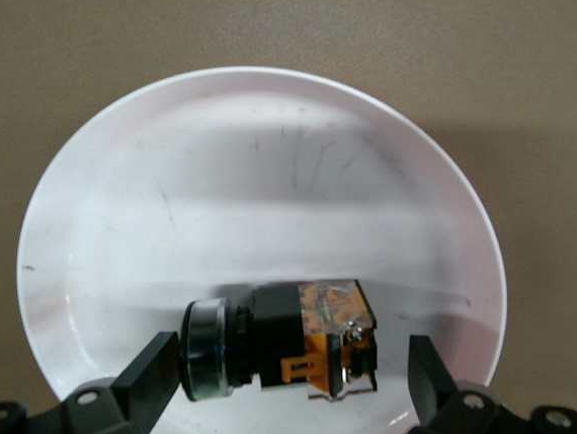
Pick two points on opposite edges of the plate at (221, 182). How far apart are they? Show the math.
Real size ≈ 17.5 cm
Edges: (18, 255), (499, 255)
Apparent size = 499 − 18 = 481 px
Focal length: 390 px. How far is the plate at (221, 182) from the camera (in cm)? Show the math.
Depth = focal length × real size ÷ apparent size = 390 × 17.5 ÷ 481 = 14.2 cm
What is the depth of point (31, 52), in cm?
14.6
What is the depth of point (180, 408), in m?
0.18
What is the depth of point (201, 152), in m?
0.15
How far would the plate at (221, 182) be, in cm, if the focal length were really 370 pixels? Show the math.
Depth = focal length × real size ÷ apparent size = 370 × 17.5 ÷ 481 = 13.5 cm
